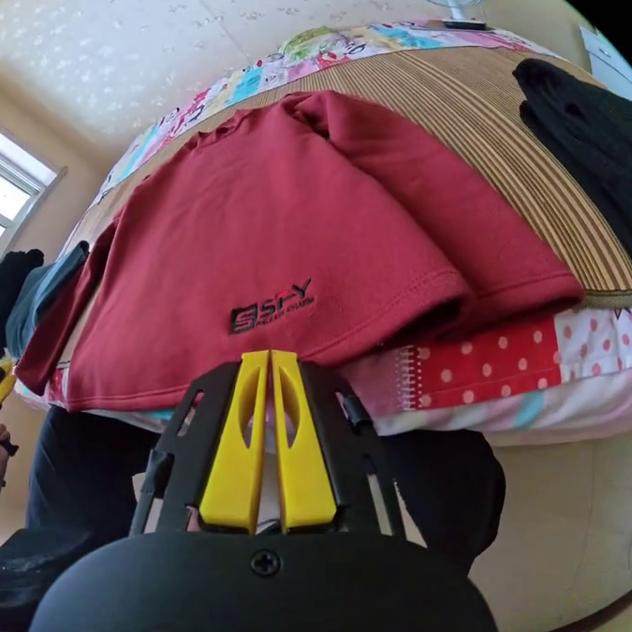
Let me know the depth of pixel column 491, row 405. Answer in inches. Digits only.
5.6
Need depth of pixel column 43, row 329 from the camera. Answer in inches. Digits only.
13.2
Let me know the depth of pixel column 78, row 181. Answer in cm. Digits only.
110.3
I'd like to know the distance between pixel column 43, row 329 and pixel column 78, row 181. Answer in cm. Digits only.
150.7
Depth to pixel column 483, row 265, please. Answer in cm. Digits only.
15.6
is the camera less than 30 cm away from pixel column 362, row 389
yep
